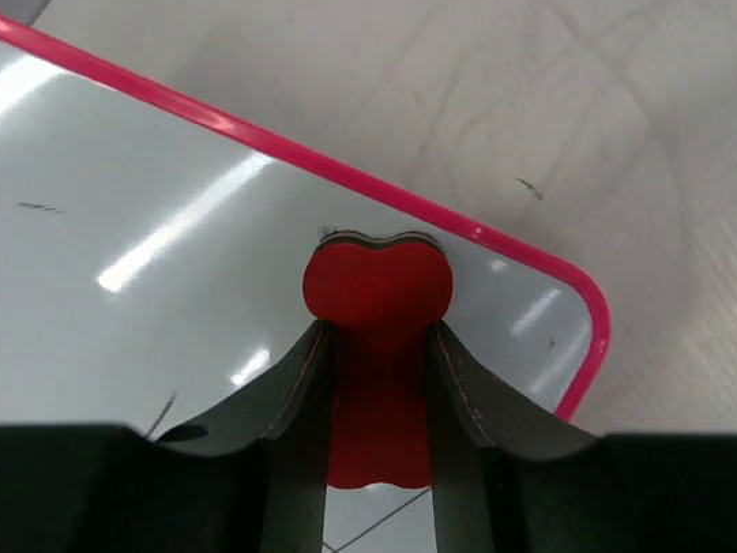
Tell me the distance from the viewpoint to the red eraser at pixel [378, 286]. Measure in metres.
0.142 m
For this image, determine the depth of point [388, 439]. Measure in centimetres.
15.1 cm
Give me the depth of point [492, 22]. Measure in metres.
0.217 m
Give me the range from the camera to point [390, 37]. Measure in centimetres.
24.2 cm
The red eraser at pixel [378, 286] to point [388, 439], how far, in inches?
1.8 in
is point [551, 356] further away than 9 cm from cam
yes
